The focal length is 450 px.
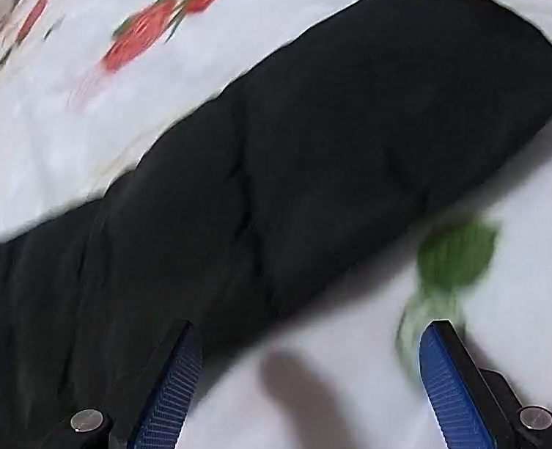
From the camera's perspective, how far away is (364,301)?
0.129 m

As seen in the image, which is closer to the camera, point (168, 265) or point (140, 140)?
point (168, 265)

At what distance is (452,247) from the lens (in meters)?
0.120

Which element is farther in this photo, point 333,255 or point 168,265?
point 168,265

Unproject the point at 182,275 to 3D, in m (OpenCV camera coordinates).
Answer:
(-0.031, 0.017, 0.146)

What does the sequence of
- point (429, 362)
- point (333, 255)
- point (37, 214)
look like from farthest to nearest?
point (37, 214), point (333, 255), point (429, 362)

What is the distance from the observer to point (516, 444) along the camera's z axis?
6.2 centimetres

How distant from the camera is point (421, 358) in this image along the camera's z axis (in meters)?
0.106

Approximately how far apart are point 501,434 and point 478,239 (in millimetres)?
64

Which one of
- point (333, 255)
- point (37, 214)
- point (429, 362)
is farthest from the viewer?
point (37, 214)

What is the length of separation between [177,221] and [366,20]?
0.320 ft

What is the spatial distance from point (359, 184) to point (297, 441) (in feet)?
0.247

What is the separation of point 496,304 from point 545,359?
0.066ft

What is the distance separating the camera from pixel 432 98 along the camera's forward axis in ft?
0.407

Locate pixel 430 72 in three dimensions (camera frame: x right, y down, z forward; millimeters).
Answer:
(47, -47, 127)

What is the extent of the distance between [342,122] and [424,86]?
2.7 centimetres

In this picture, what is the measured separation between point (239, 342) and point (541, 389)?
0.296ft

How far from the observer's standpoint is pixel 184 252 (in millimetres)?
149

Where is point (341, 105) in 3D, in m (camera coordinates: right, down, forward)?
(0.020, -0.036, 0.133)

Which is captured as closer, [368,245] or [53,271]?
[368,245]

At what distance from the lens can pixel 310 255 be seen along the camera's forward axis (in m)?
0.124

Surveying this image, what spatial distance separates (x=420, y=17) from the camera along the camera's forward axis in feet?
0.456

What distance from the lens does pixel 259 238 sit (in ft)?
0.440
